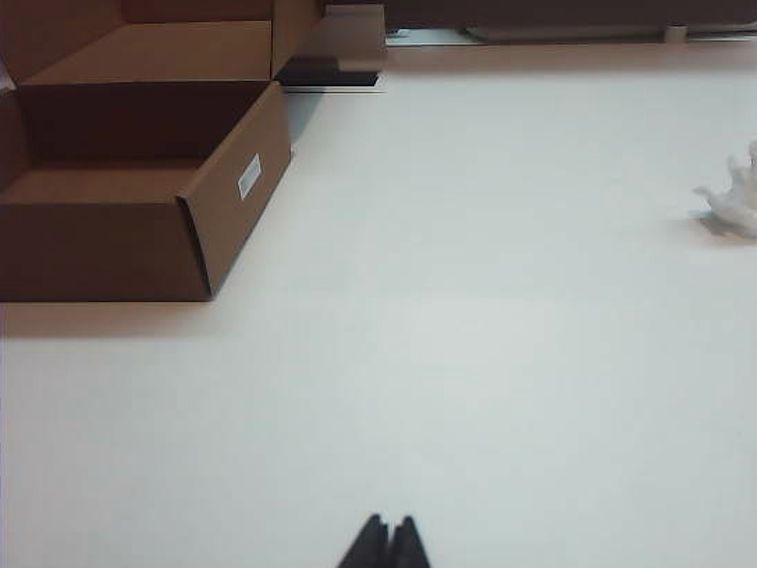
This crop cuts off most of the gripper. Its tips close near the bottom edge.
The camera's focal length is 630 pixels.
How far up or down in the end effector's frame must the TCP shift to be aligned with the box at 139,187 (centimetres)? The gripper's vertical error to the box at 139,187, expressed in its own frame, is 8.9 cm down.
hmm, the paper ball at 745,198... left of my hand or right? Right, I think.
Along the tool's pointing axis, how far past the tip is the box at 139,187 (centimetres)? About 36.0 cm along the axis.
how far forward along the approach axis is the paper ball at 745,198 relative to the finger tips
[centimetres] 30.5 cm along the approach axis.
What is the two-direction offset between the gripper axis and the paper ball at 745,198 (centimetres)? Move the gripper 18.2 cm to the right and 7.1 cm down.
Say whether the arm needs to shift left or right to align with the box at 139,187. The answer is left.
